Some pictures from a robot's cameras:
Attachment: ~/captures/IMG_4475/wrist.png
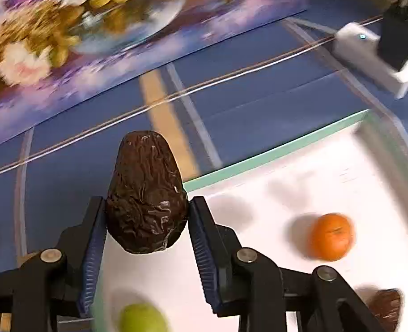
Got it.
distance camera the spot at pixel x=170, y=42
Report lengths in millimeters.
The spot at pixel x=170, y=42 sits about 351 millimetres away.
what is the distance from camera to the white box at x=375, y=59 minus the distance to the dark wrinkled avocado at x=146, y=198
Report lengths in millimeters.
by 161 millimetres
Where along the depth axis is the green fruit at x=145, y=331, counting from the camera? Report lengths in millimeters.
The camera is 172 millimetres from the green fruit at x=145, y=331.
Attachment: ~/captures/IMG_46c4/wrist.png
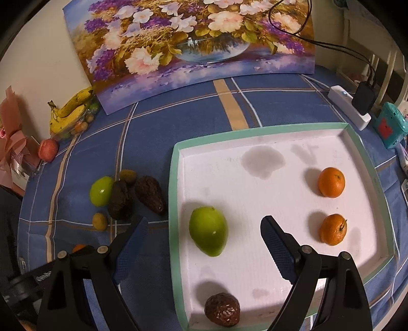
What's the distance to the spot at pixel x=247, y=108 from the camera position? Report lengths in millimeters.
Around 243 millimetres.
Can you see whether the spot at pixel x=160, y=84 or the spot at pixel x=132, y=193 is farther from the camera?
It's the spot at pixel x=160, y=84.
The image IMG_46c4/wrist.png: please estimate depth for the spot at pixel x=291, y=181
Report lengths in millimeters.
About 177 millimetres from the camera.
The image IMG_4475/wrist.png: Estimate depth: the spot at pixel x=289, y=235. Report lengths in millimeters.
Close to 224 millimetres.
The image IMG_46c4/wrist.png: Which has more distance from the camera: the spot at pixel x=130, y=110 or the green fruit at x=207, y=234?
The spot at pixel x=130, y=110, I'd say.
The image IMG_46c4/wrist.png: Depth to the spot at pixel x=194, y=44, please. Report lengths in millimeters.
The camera is 249 millimetres from the spot at pixel x=194, y=44.
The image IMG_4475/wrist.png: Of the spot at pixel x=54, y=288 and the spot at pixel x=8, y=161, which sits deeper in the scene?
The spot at pixel x=8, y=161 lies farther out.
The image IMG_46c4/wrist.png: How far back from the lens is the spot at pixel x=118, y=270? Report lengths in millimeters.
About 61 millimetres.
